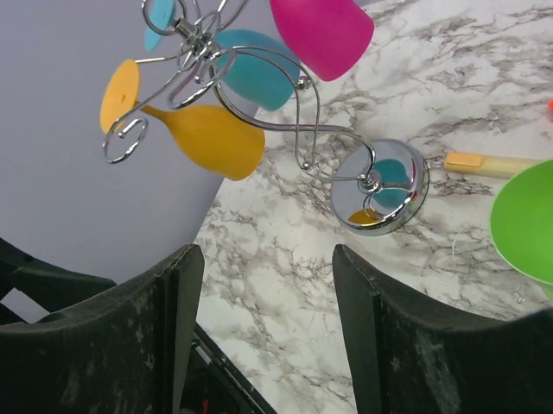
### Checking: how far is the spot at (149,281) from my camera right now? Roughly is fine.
10 centimetres.

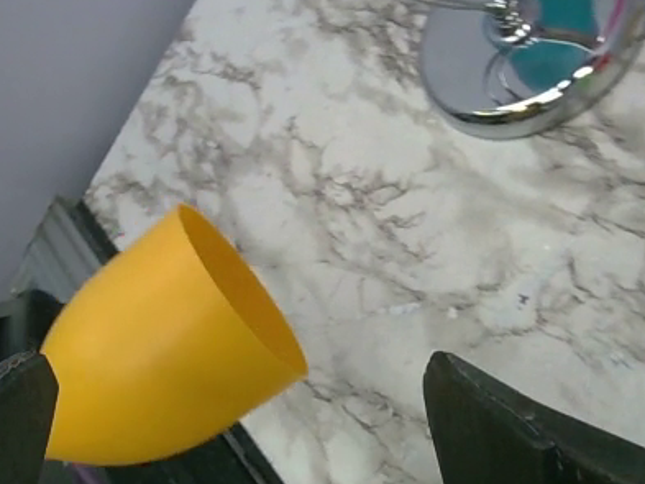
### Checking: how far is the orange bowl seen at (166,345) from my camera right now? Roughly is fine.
21 centimetres.

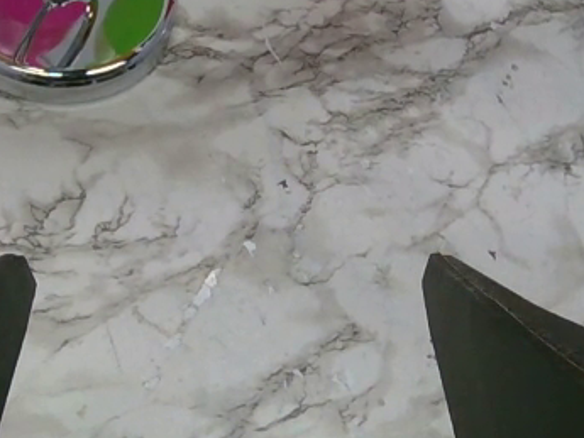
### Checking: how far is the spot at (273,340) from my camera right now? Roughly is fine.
38 centimetres.

